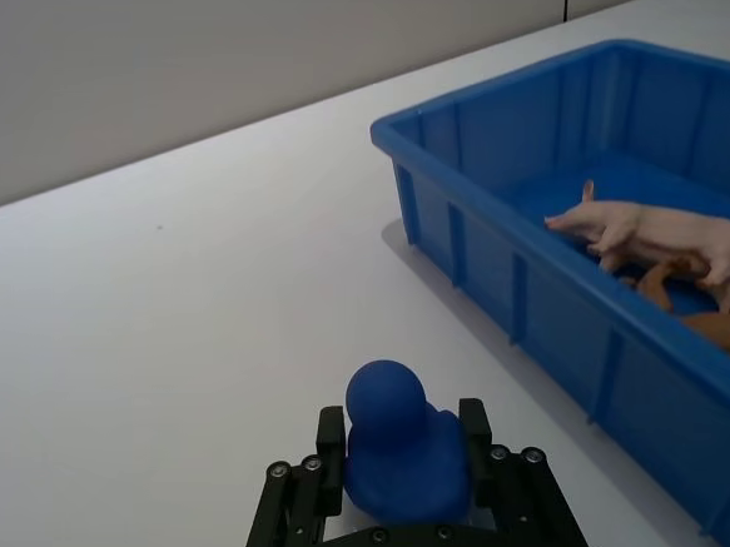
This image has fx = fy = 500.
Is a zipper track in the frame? no
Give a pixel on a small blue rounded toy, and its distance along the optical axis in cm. (x=398, y=444), 15.6 cm
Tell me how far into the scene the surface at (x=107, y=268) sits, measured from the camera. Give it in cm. 29.8 cm
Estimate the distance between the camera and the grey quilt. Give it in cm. The camera can't see the grey quilt from here.
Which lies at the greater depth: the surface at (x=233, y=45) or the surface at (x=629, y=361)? the surface at (x=233, y=45)
